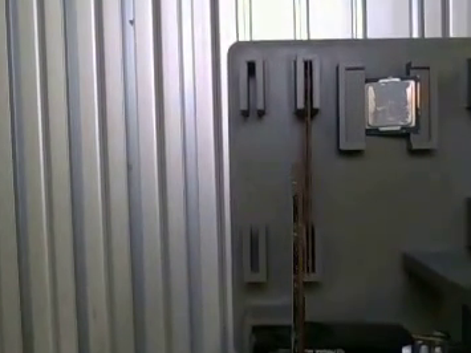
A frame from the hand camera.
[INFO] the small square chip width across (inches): 1.3
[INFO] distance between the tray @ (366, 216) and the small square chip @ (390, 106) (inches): 2.9
